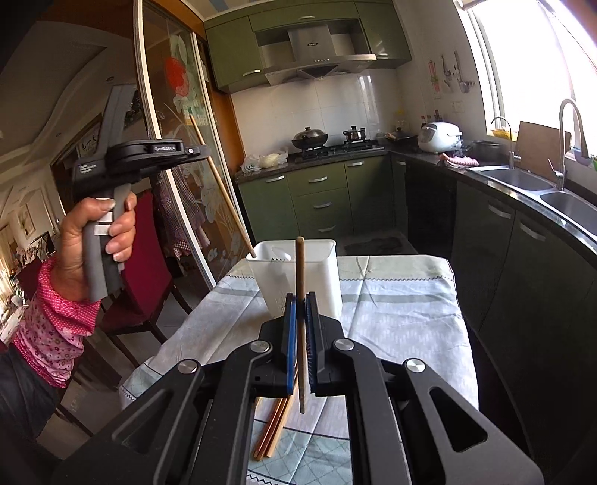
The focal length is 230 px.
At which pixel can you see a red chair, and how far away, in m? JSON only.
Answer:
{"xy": [146, 276], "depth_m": 1.068}

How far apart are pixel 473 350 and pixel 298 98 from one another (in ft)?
7.985

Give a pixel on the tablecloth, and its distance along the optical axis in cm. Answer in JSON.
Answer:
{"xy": [392, 325], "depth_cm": 37.6}

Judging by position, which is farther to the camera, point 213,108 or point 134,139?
point 134,139

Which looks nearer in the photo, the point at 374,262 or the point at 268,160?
the point at 374,262

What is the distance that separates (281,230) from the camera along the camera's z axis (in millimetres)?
2016

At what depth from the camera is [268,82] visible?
1.802 meters

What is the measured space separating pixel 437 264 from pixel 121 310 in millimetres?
1544

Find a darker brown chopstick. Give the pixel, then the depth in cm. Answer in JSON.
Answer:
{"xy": [300, 299], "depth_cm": 12.3}

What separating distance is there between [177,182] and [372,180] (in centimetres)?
146.1

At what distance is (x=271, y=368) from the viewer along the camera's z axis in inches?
2.77

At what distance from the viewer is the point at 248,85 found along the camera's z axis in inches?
69.86

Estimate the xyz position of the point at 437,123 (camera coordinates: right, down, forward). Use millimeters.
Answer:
(957, -833, 1184)

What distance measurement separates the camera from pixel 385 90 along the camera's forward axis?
1847mm

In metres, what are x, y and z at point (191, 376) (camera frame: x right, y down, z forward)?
(-0.035, 0.043, 0.061)

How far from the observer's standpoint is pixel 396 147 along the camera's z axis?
1.639 m

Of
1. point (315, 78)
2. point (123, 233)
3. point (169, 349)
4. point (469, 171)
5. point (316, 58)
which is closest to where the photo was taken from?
point (123, 233)

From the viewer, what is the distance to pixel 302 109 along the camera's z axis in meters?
1.986

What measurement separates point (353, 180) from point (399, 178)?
37.6 cm

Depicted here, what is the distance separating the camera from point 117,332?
100.5 centimetres
